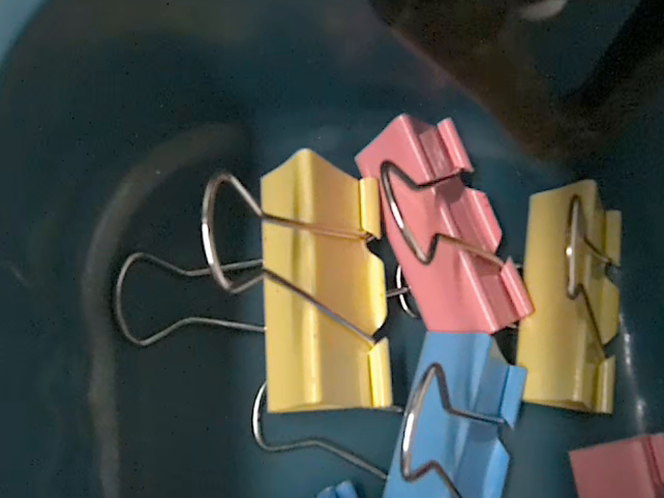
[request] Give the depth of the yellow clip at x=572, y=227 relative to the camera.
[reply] 17.3 cm
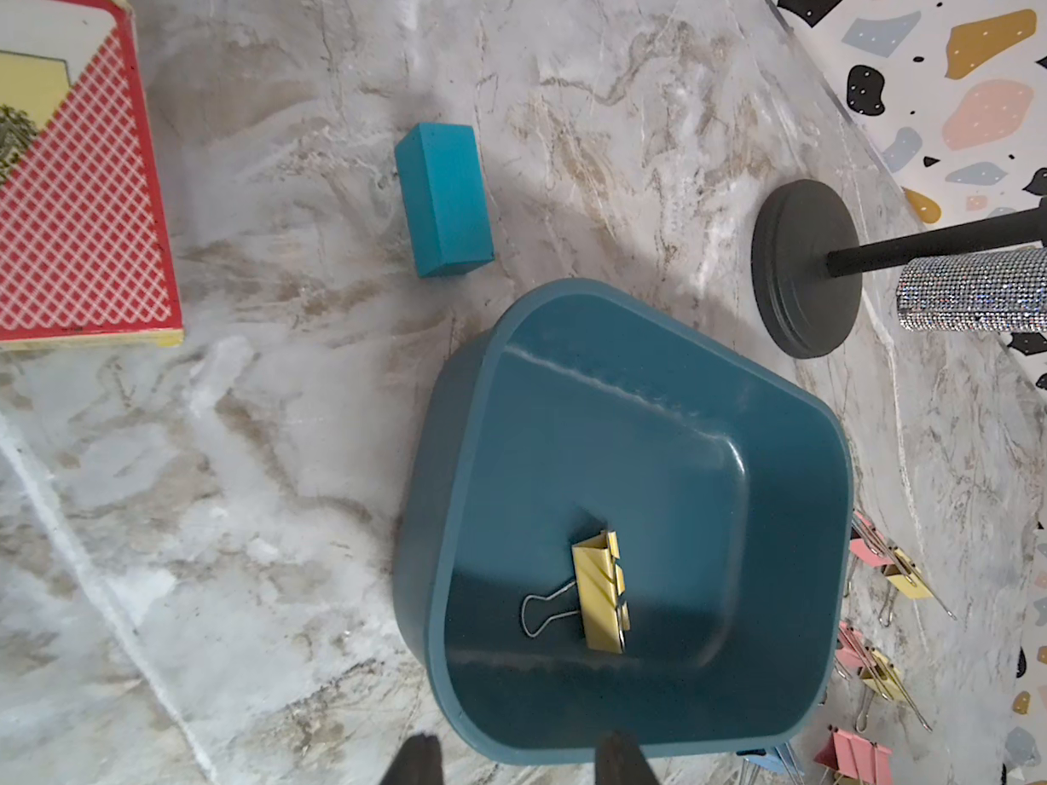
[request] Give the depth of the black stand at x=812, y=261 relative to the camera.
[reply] 38.1 cm
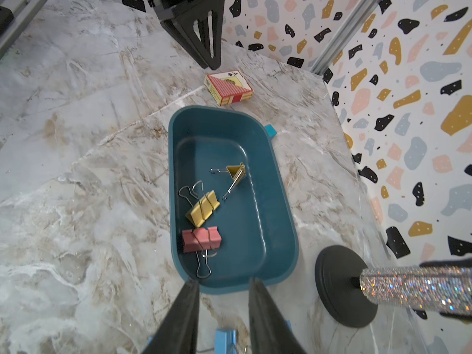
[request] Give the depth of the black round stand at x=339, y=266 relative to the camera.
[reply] 32.5 cm
